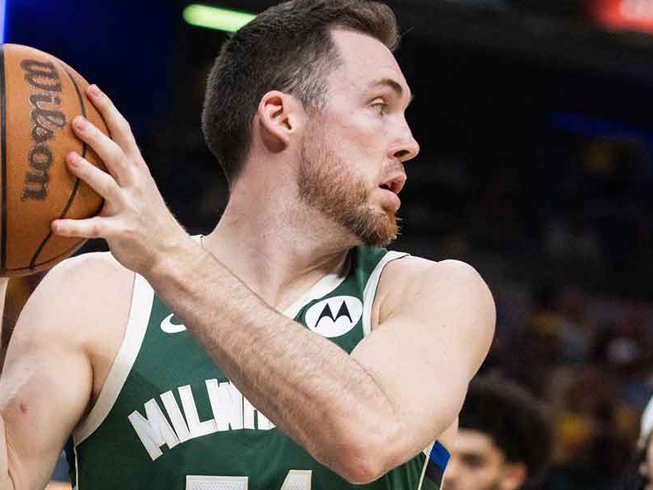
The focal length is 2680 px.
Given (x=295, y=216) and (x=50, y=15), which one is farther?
(x=50, y=15)

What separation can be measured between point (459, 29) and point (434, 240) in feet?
18.8

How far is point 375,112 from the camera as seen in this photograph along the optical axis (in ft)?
17.5

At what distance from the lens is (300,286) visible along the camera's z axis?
18.0 feet

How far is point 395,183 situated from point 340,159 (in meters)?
0.14

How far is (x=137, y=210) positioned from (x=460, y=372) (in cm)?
90

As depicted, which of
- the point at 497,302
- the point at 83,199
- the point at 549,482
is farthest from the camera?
the point at 497,302

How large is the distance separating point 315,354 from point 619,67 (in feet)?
57.1

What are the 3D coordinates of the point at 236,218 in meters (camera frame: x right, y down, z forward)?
(-0.19, -0.06, 5.64)

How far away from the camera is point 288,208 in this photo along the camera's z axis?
17.9 ft

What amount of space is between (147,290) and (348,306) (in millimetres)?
402

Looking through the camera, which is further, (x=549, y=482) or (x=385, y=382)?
(x=549, y=482)

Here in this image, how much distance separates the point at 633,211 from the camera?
28191 mm

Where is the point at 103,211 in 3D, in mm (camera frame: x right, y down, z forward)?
(-342, -51, 4092)

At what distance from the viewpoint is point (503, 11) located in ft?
60.2

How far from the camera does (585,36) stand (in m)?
19.6

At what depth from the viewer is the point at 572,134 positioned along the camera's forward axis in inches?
1136

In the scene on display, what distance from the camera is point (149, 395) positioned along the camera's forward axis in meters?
5.06

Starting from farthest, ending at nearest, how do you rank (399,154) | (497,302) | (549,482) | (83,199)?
(497,302) → (549,482) → (399,154) → (83,199)

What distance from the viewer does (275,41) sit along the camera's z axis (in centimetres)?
564

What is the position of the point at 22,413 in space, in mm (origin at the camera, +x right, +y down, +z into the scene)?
(-561, 311, 4927)

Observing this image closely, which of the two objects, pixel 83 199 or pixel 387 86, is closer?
pixel 83 199

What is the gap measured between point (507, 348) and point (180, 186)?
3.47 m
